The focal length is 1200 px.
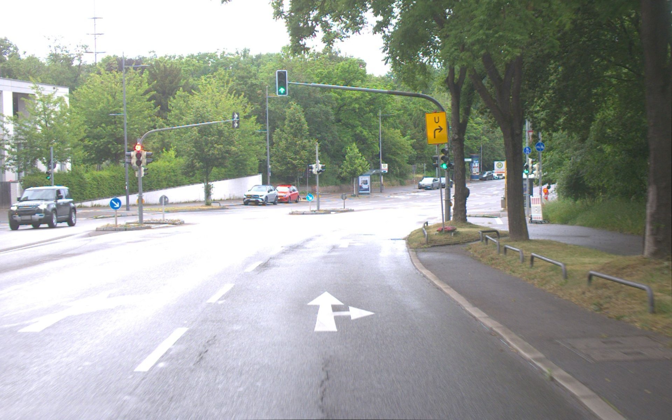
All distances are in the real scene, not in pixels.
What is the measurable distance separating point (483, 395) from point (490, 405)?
47 centimetres

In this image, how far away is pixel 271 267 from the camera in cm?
2451

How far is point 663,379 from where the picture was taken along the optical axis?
9454 millimetres

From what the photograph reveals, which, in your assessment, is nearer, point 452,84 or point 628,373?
point 628,373

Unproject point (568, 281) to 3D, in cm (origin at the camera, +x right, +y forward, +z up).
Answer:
(346, 1765, -111)

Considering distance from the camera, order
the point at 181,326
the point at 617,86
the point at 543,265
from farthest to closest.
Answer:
1. the point at 617,86
2. the point at 543,265
3. the point at 181,326

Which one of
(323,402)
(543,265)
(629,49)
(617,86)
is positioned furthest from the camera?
(617,86)

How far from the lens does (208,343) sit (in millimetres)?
12143

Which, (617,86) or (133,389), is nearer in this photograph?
(133,389)

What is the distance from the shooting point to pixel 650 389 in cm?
900

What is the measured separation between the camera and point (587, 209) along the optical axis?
45.0m

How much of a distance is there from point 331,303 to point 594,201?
101 ft

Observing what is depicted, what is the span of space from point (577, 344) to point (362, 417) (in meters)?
3.99

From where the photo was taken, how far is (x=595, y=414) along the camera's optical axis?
813 cm

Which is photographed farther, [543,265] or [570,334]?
[543,265]

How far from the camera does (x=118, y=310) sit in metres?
15.5

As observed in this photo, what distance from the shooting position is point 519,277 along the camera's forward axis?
20447 mm

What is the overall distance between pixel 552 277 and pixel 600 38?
16.7 meters

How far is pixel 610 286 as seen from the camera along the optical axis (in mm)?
15775

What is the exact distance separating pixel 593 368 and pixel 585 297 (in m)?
5.74

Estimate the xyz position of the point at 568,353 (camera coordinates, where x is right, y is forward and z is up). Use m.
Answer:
(2.16, 11.00, -1.34)

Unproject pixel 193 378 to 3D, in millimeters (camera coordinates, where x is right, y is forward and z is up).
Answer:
(-1155, 9862, -1409)

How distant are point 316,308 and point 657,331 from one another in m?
5.06
